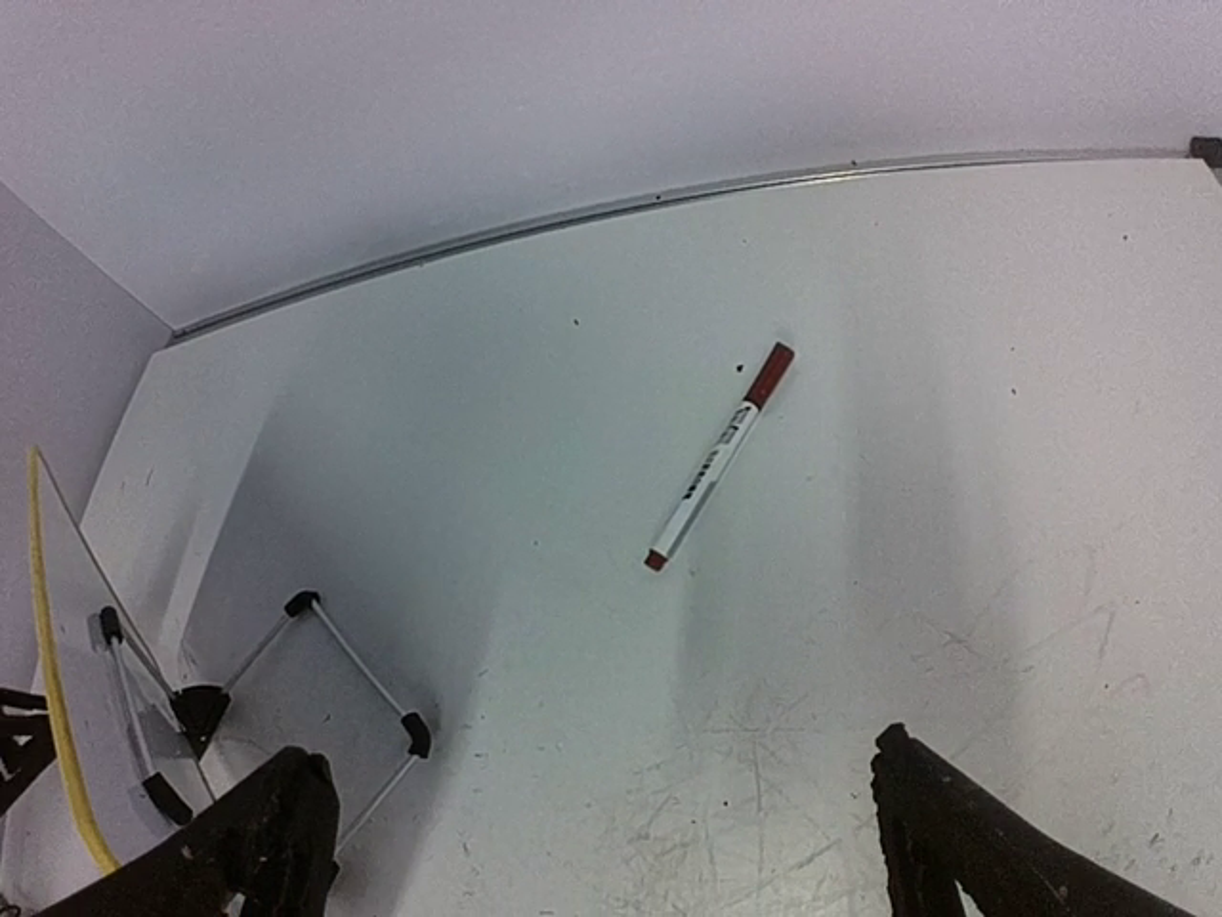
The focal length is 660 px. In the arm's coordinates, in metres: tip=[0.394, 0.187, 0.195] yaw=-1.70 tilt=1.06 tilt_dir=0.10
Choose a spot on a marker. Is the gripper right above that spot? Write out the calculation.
Marker: at (778, 362)
Going straight down, the gripper lands at: (775, 805)
Offset right in the picture ≈ 0.030 m
Offset up in the picture ≈ 0.221 m
Picture right, in the arm's axes = (cos(yaw), sin(yaw)) = (cos(-1.70), sin(-1.70)) = (-0.129, -0.992)
Picture up, in the arm's axes = (-sin(yaw), cos(yaw)) = (0.992, -0.129)
Move = offset right * picture right + offset up * picture up = 0.030 * (-0.129, -0.992) + 0.221 * (0.992, -0.129) = (0.215, -0.058) m
Goal = tip + move = (0.394, 0.187) + (0.215, -0.058) = (0.609, 0.129) m
Length of the move = sqrt(0.215^2 + (-0.058)^2) = 0.223 m
Lined up (within 0.02 m)? 0.223 >= 0.02, so no
